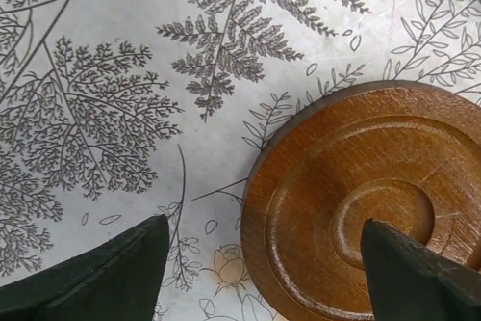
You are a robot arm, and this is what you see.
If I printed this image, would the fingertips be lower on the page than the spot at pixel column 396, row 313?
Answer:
No.
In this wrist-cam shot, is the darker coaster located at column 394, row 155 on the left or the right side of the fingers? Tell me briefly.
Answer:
The darker coaster located at column 394, row 155 lies to the gripper's right.
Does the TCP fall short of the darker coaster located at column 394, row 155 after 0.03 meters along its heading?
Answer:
no
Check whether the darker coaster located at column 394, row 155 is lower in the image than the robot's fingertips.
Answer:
No.
